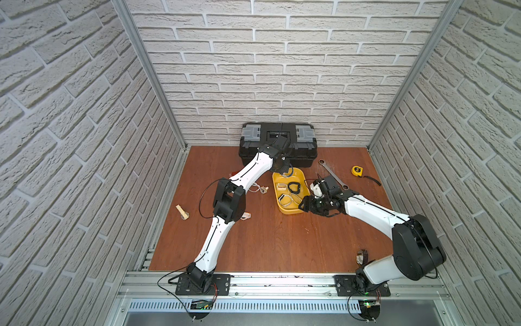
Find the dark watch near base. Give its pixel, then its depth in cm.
(362, 256), 77.7 cm
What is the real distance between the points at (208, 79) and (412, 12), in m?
0.866
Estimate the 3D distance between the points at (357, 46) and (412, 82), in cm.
33.3
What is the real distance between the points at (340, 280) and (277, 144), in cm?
58.7
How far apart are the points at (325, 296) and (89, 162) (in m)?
0.920
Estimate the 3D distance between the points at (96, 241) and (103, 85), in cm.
51.0
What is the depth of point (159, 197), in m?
1.019
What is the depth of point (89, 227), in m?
0.609
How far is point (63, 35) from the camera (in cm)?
51.7
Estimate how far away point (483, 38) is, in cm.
61.3
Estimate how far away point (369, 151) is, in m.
1.258
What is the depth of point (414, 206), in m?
0.905
